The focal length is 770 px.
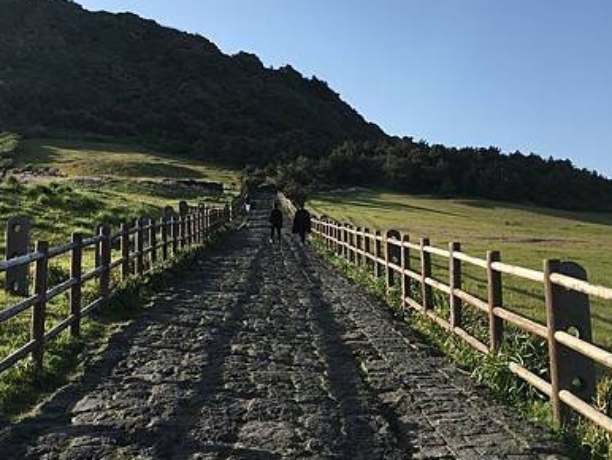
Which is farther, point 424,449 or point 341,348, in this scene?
point 341,348

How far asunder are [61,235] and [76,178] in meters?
36.6

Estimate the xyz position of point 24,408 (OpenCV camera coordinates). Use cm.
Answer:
(-243, 154, 658)

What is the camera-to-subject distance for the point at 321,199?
7278cm

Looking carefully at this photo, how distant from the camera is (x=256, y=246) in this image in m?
29.0

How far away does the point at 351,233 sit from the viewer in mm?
23064

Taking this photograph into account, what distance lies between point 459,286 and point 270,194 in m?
69.3

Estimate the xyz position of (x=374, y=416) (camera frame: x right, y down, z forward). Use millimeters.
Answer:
(569, 1555, 6613)

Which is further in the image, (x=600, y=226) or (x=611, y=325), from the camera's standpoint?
(x=600, y=226)

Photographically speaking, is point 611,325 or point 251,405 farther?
point 611,325

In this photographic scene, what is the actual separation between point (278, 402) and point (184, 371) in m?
1.51

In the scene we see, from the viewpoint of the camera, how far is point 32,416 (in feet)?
20.7

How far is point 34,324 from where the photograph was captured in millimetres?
7837

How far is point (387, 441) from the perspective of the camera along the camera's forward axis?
587cm

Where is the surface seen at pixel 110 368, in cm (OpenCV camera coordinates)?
(-208, 147, 814)

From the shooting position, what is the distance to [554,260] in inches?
270

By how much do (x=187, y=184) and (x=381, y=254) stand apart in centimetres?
4917

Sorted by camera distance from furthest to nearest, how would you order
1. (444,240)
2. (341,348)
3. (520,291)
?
1. (444,240)
2. (520,291)
3. (341,348)

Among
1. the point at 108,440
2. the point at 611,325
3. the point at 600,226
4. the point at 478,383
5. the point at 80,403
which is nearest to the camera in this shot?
the point at 108,440

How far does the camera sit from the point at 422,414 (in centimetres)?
677

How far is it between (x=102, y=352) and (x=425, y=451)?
460 centimetres

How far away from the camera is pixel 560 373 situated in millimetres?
6628

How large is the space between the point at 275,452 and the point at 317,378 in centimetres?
258
